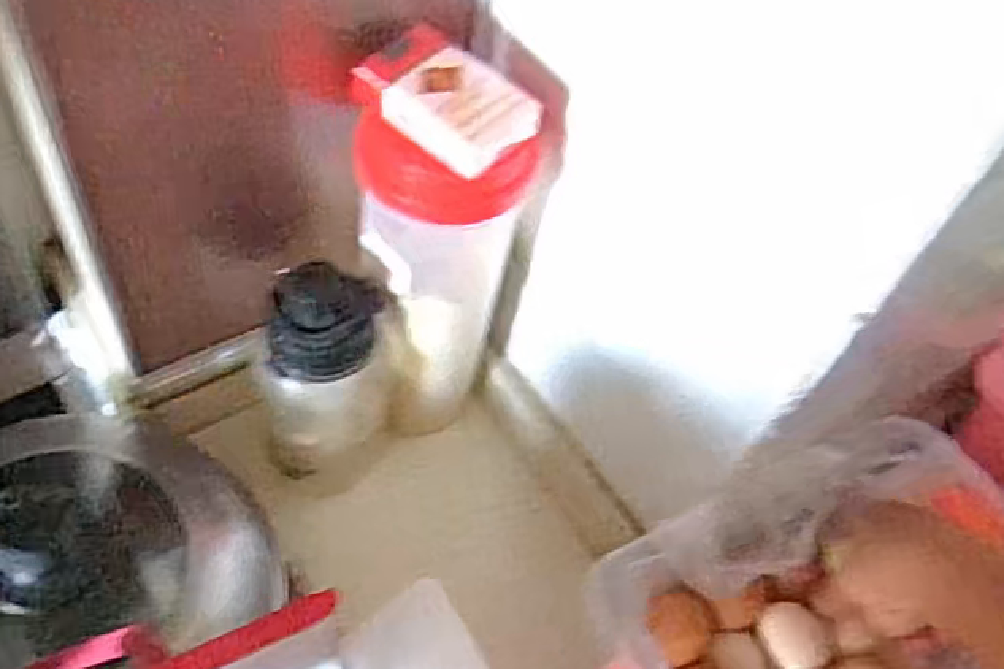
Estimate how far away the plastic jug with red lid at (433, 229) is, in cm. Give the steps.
Endpoints: (425, 24), (449, 423)
True size: about 26.1 cm
Apparent size = sqrt((449 - 425)^2 + (423 - 24)^2) = 400 px
Focal length: about 920 px
Distance from the camera = focal length * true size / apparent size = 920 * 26.1 / 400 = 60.0 cm
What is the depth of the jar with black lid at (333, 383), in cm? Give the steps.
Endpoints: (315, 260), (327, 472)
True size: about 13.9 cm
Apparent size = sqrt((327 - 315)^2 + (472 - 260)^2) = 212 px
Distance from the camera = focal length * true size / apparent size = 920 * 13.9 / 212 = 60.3 cm
